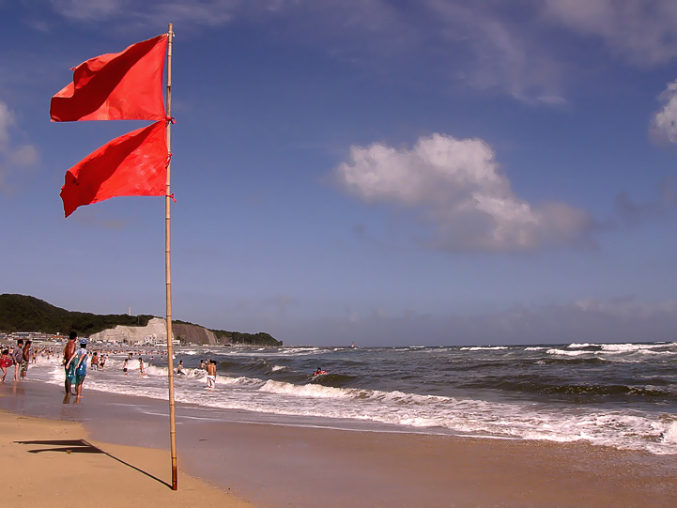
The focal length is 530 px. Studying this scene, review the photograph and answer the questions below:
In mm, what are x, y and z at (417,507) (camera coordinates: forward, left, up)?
(5740, -849, -2727)

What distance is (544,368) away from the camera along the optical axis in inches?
1199

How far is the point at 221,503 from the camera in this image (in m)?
5.46

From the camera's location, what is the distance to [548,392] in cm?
1949

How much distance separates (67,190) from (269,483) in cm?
417

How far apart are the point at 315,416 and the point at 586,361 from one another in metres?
27.2

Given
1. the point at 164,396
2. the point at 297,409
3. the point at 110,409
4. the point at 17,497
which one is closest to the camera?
the point at 17,497

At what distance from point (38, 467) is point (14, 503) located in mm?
1314

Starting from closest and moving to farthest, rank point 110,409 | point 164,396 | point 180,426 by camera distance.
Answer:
point 180,426 < point 110,409 < point 164,396

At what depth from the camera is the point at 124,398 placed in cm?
1862

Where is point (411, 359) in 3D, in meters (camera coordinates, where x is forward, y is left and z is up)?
(50.17, -6.89, -9.89)

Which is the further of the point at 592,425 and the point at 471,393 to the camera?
the point at 471,393

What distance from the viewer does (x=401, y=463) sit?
804 cm

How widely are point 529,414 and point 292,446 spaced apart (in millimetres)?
7787

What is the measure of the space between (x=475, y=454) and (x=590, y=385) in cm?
1400

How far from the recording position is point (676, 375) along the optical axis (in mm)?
24320

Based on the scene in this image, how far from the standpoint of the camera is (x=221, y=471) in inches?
276

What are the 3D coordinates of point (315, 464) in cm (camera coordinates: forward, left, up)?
(783, 34, -308)

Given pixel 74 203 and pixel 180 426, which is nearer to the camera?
pixel 74 203

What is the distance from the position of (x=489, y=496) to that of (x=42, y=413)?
10.7m

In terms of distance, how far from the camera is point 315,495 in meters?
6.10

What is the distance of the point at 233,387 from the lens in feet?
88.7
